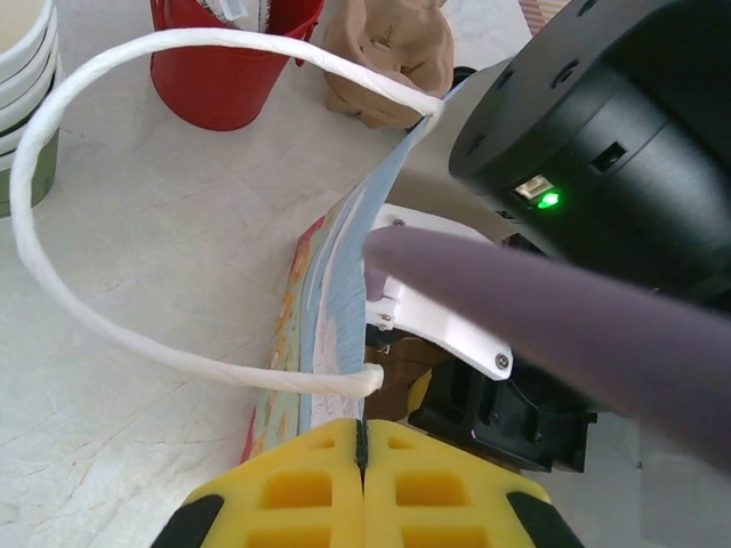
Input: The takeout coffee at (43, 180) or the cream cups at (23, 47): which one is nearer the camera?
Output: The cream cups
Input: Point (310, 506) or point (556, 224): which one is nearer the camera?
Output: Point (310, 506)
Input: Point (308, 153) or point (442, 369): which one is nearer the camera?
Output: Point (442, 369)
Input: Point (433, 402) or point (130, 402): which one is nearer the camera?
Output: Point (433, 402)
